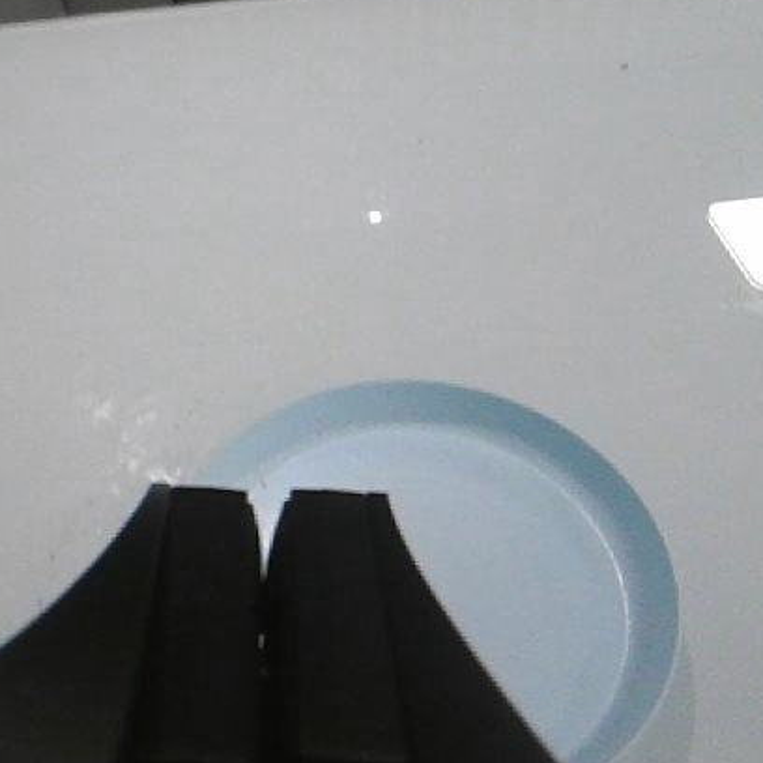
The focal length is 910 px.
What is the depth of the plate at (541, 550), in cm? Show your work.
Real span ≈ 18.4 cm
Edge pixels: (305, 398), (668, 676)
Apparent span = sqrt((668 - 305)^2 + (676 - 398)^2) = 457 px
Depth = focal length * real span / apparent span = 910 * 18.4 / 457 = 36.6 cm
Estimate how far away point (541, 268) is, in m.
0.48
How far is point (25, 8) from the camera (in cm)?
91.8
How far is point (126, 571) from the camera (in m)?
0.09
